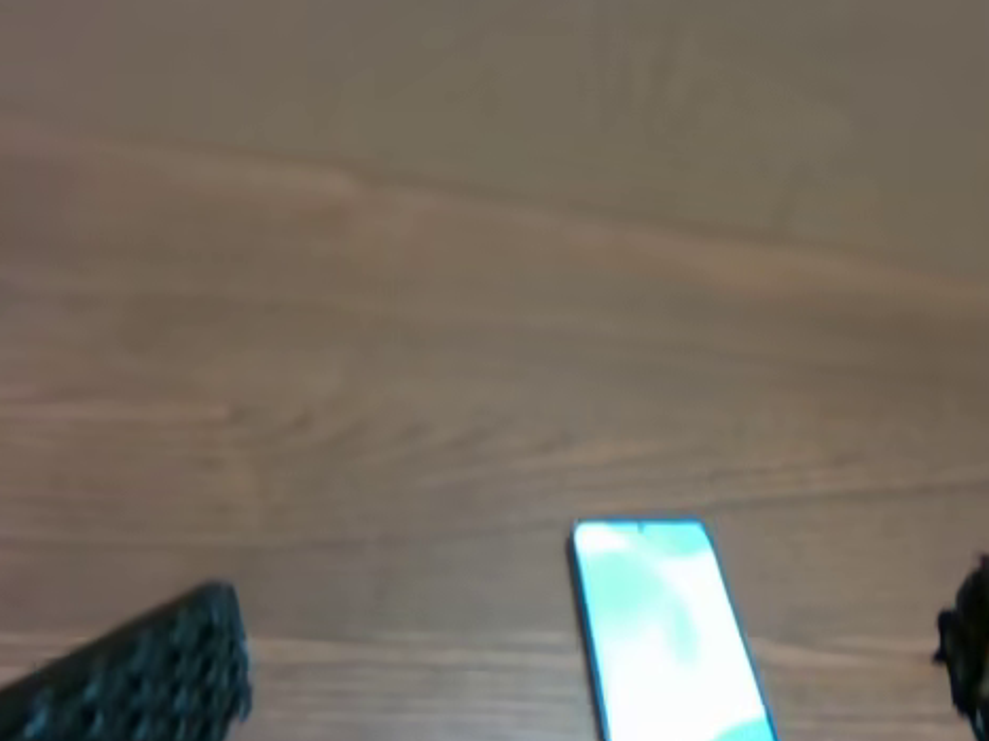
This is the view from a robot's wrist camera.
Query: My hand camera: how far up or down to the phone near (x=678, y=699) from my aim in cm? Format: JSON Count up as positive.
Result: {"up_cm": -18.4}
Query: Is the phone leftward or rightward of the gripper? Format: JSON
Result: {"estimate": "right"}
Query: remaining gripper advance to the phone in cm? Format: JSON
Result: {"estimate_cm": 13.4}
